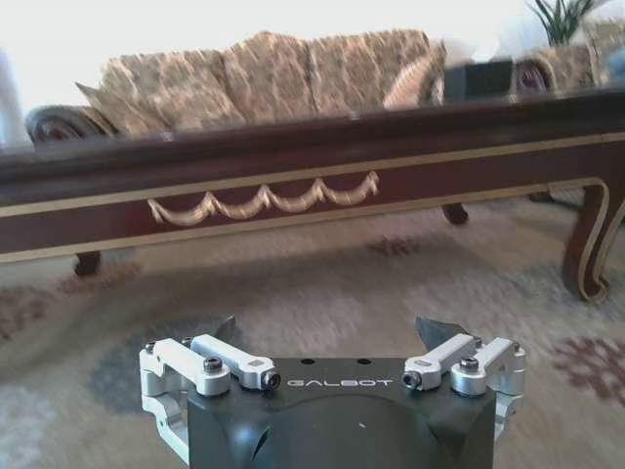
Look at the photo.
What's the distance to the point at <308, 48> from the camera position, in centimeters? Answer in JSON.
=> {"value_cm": 238}
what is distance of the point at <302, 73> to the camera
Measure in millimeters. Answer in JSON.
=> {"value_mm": 2373}
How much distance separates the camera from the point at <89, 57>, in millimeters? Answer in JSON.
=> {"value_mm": 2478}
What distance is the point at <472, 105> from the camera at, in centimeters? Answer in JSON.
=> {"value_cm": 72}
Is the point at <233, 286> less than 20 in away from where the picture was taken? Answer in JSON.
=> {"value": false}
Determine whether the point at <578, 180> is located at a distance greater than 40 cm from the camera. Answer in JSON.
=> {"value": true}
